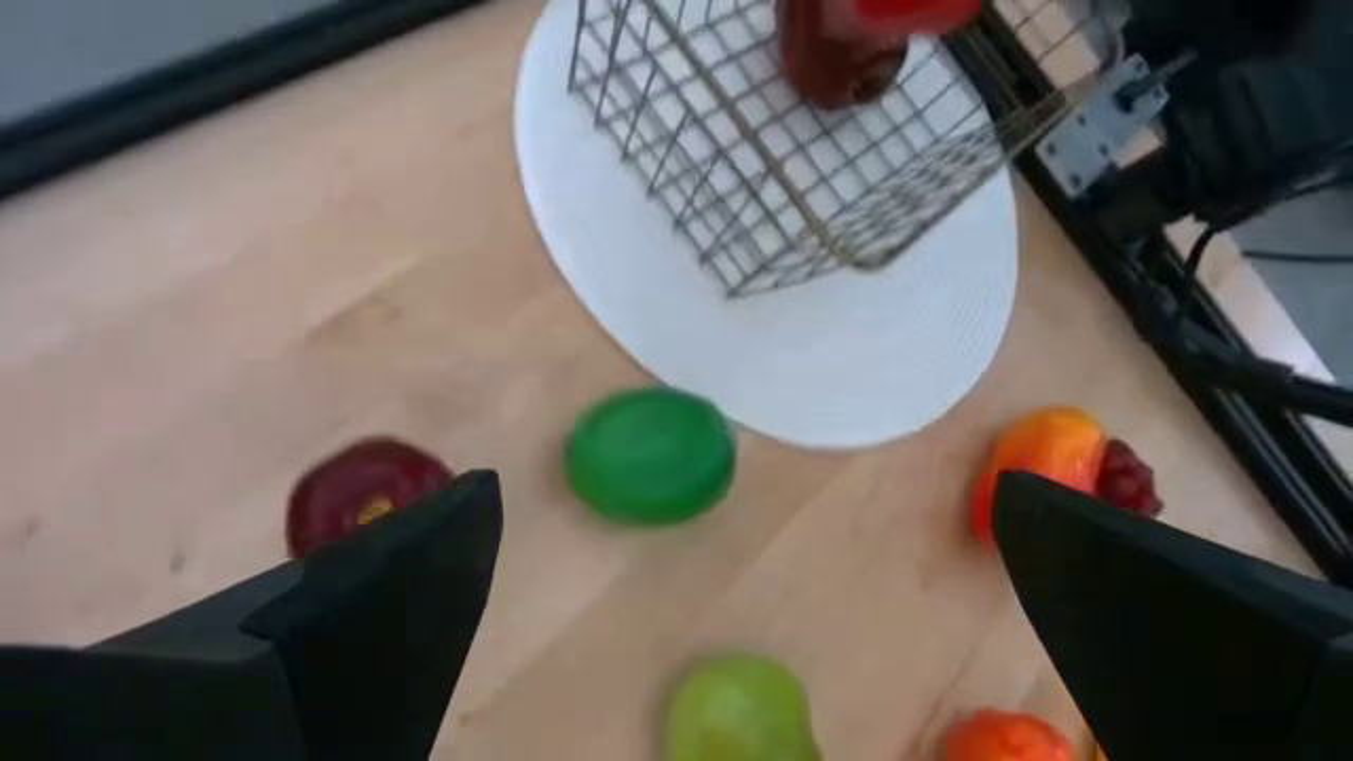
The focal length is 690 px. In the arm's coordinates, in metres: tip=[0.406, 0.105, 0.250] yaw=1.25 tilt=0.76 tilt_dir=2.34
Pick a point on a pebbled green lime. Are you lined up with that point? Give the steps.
Pebbled green lime: pixel (650, 455)
Going straight down, the gripper lands at: (496, 570)
Gap right in the picture ≈ 0.054 m
Gap up in the picture ≈ 0.049 m
Picture right, in the arm's axes = (cos(yaw), sin(yaw)) = (cos(1.25), sin(1.25)) = (0.315, 0.949)
Picture up, in the arm's axes = (-sin(yaw), cos(yaw)) = (-0.949, 0.315)
Move = gap right × picture right + gap up × picture up = 0.054 × (0.315, 0.949) + 0.049 × (-0.949, 0.315) = (-0.029, 0.067) m
Goal = tip + move = (0.406, 0.105) + (-0.029, 0.067) = (0.377, 0.172) m
Distance to move = √((-0.029)² + 0.067²) = 0.073 m
Lined up (within 0.02 m)? 0.073 ≥ 0.02, so no
